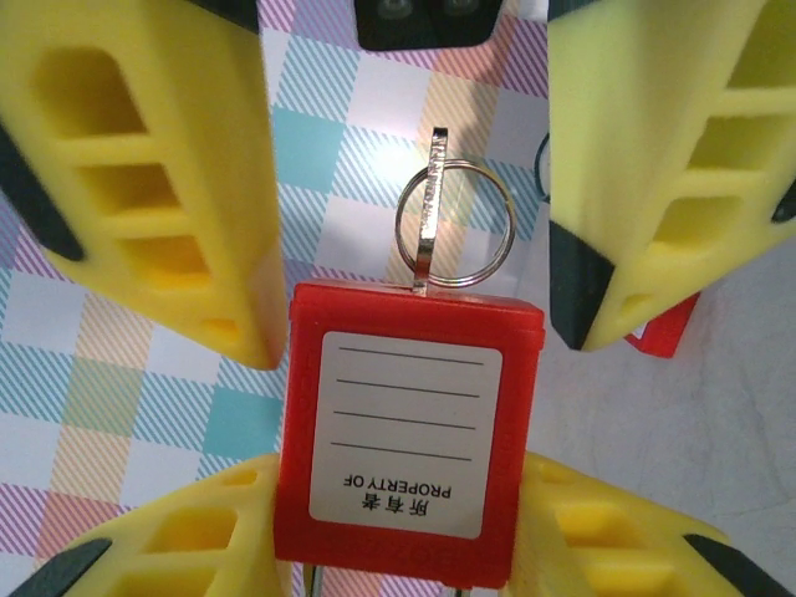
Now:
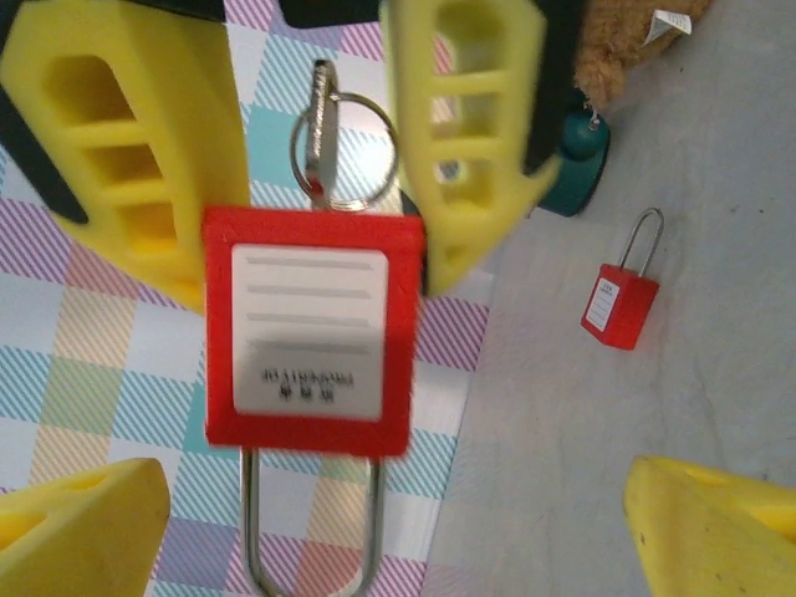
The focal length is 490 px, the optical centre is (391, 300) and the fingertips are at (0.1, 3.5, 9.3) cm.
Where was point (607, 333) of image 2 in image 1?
[644, 341]
